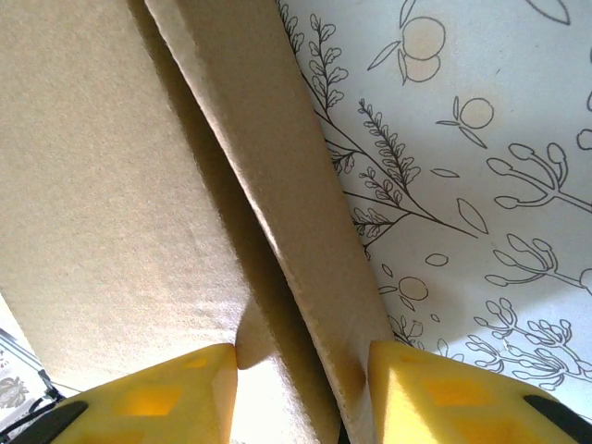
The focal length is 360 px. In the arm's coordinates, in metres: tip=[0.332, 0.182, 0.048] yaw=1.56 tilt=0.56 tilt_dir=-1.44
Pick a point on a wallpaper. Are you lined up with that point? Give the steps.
Wallpaper: pixel (453, 104)
Where the gripper would land: (303, 359)
Offset right in the picture ≈ 0.018 m
Offset up in the picture ≈ 0.060 m
Picture right, in the arm's axes = (cos(yaw), sin(yaw)) = (cos(1.56), sin(1.56)) = (0.011, 1.000)
Picture up, in the arm's axes = (-sin(yaw), cos(yaw)) = (-1.000, 0.011)
Move = offset right × picture right + offset up × picture up = 0.018 × (0.011, 1.000) + 0.060 × (-1.000, 0.011) = (-0.060, 0.019) m
Goal = tip + move = (0.332, 0.182) + (-0.060, 0.019) = (0.272, 0.201) m
Distance to move = √((-0.060)² + 0.019²) = 0.063 m
Lined up (within 0.02 m)? 0.063 ≥ 0.02, so no
